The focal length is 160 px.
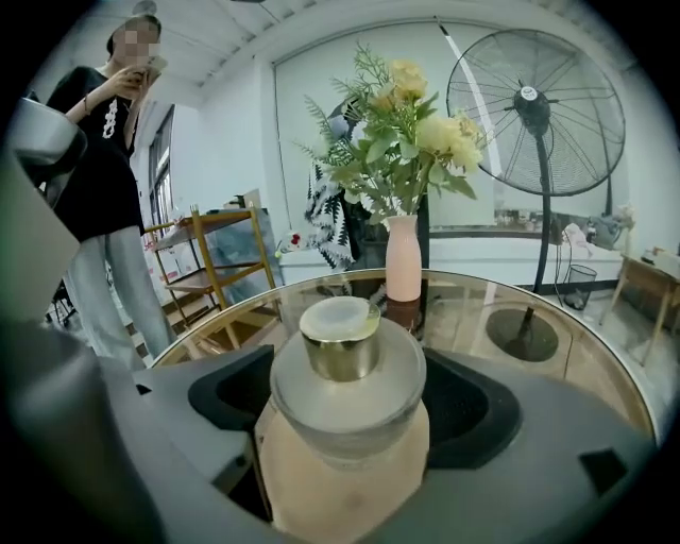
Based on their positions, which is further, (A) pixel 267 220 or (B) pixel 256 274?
(A) pixel 267 220

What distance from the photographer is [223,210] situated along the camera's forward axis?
83.8 centimetres

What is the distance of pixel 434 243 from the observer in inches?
40.72

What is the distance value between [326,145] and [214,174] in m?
1.981

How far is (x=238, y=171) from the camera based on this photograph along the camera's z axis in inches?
47.24

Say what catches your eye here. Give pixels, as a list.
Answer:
- floor fan [537,116]
- round glass table [510,309]

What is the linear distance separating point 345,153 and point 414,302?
24.5cm

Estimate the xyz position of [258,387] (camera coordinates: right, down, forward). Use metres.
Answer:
(-0.049, 0.068, 0.076)

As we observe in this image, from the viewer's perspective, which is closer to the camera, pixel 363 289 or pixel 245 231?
pixel 363 289

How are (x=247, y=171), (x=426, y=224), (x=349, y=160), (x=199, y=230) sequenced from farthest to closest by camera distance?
1. (x=247, y=171)
2. (x=426, y=224)
3. (x=199, y=230)
4. (x=349, y=160)

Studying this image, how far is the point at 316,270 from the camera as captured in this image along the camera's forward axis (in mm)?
1273

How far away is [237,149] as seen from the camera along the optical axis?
3.711ft

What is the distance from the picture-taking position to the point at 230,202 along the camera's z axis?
3.608ft

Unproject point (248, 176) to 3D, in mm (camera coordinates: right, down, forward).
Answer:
(-829, -847, 1185)

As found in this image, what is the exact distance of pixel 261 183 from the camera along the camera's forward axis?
1.159 meters

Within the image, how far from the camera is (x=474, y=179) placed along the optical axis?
0.816m

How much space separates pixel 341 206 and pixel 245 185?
1.184 m

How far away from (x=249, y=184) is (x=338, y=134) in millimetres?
1429
